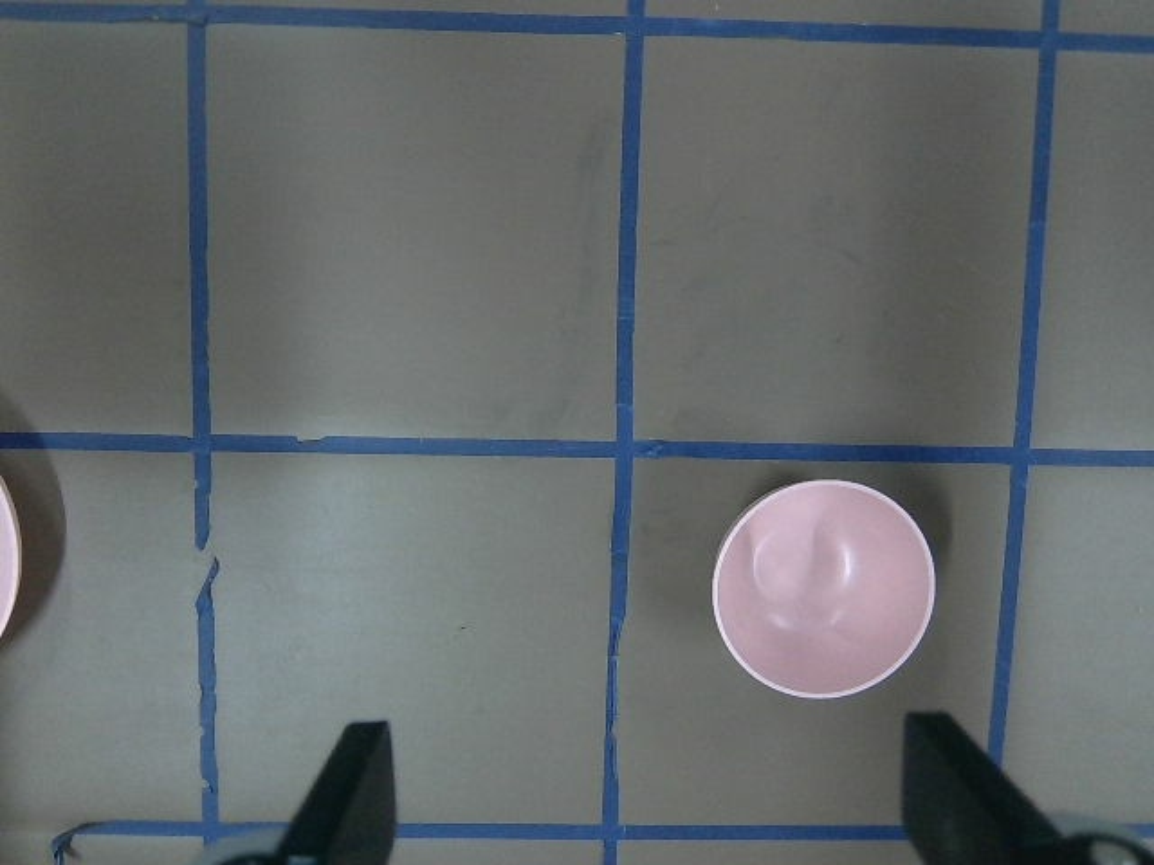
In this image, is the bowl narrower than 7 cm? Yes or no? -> No
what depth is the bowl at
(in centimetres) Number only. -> 49.6
